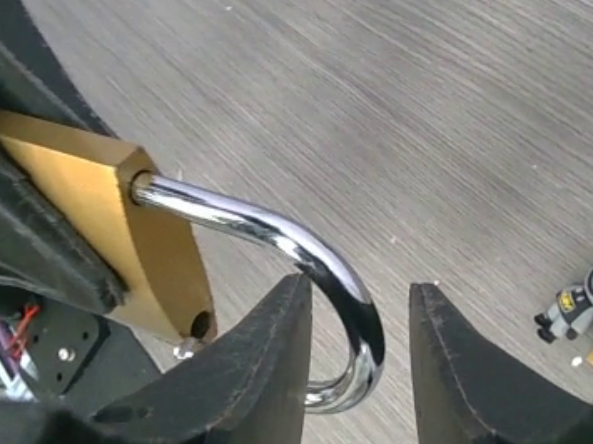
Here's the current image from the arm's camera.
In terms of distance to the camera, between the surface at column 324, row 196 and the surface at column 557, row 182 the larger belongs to the surface at column 324, row 196.
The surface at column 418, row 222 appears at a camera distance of 347 millimetres.
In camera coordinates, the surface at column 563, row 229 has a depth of 302 millimetres.
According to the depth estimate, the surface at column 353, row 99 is 380 millimetres from the camera.
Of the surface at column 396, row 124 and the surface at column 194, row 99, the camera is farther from the surface at column 194, row 99.
